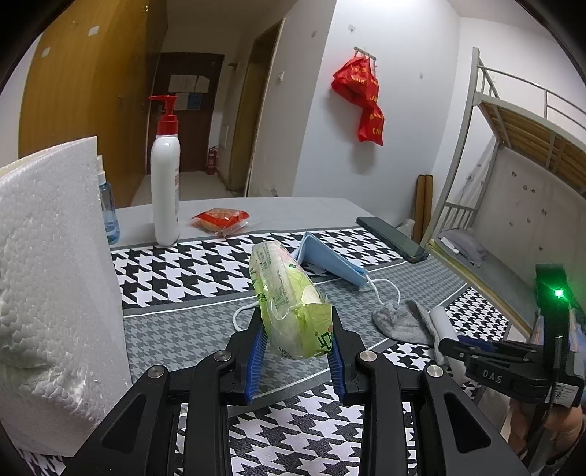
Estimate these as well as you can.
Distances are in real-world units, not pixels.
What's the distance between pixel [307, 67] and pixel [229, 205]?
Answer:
50.9 inches
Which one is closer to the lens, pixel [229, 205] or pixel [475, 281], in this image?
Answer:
Pixel [229, 205]
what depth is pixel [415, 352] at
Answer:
8.0 inches
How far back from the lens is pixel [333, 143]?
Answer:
51.7 inches
